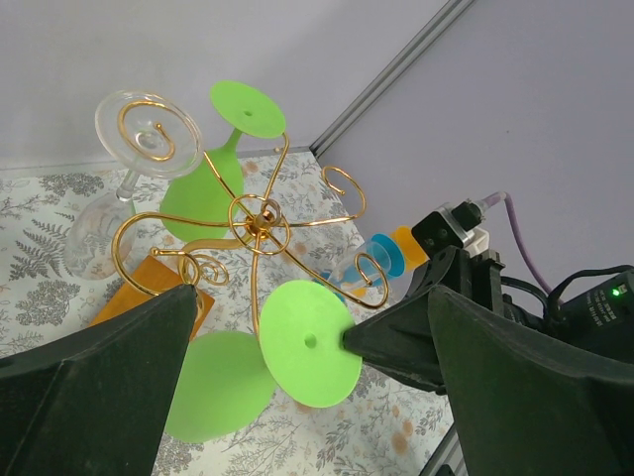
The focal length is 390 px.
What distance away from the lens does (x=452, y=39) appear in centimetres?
76.0

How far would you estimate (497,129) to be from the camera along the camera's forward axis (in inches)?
29.38

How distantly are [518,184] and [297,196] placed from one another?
452mm

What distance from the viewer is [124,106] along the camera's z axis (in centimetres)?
25.2

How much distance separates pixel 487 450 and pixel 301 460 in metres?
0.553

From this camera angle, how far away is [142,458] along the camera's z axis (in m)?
0.105

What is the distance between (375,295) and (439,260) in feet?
1.897

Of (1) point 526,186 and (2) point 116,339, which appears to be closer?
(2) point 116,339

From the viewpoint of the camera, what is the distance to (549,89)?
2.224 ft

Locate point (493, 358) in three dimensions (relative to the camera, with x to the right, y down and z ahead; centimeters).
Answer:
(4.3, 2.9, 9.5)

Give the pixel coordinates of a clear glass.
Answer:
(89,238)

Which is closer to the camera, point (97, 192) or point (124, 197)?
point (124, 197)

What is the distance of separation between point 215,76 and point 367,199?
1.637 feet

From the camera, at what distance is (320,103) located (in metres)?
0.828

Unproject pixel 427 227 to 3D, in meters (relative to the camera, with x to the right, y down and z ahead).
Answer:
(0.096, -0.014, 0.342)

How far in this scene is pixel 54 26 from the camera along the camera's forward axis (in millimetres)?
387

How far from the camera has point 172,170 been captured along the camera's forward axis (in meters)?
0.261

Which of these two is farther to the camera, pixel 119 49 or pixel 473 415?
pixel 119 49
